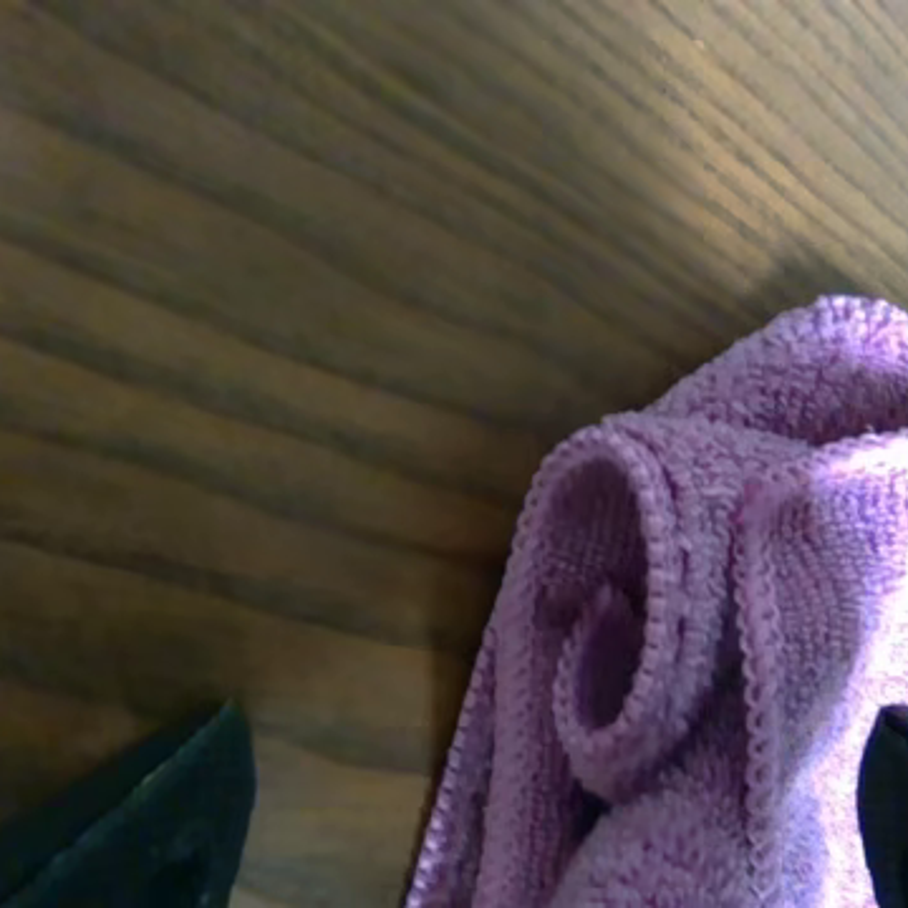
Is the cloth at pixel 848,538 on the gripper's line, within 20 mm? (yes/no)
no

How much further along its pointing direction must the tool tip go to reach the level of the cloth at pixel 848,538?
The cloth at pixel 848,538: 2.2 cm.

